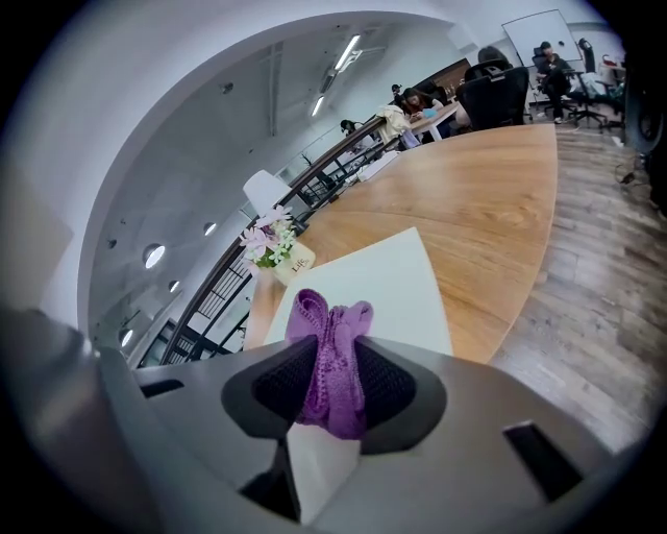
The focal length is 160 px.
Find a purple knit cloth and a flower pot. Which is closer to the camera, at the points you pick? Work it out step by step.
Purple knit cloth: at (335, 397), depth ≈ 8.8 cm
Flower pot: at (302, 259), depth ≈ 42.5 cm
Compare the depths: 8.8 < 42.5
Closer to the camera: purple knit cloth
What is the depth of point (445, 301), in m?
0.151
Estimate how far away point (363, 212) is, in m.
0.469
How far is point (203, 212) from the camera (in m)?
4.270
